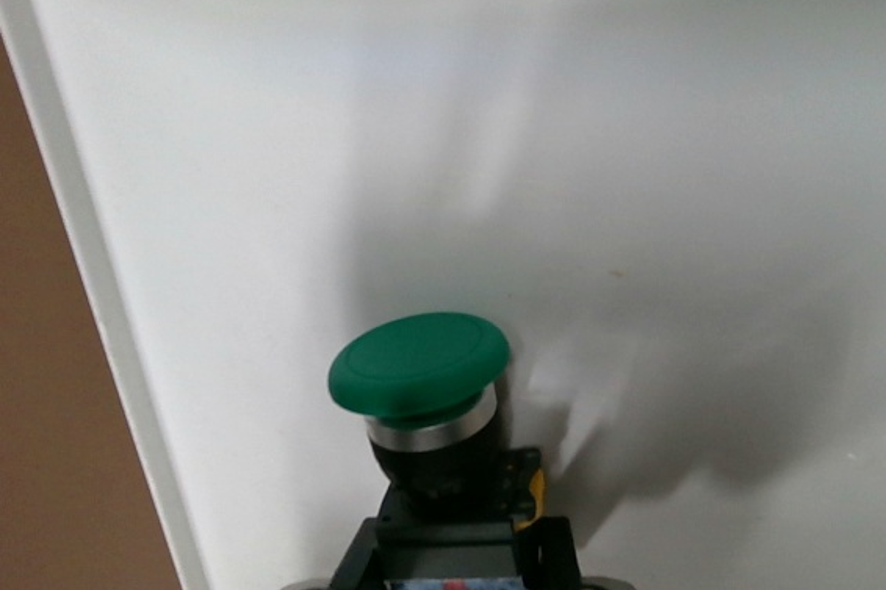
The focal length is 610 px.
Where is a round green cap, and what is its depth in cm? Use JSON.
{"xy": [423, 365], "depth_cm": 13.1}
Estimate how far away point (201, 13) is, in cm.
13.7
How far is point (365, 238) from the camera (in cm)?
15.0
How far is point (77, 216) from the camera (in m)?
0.16
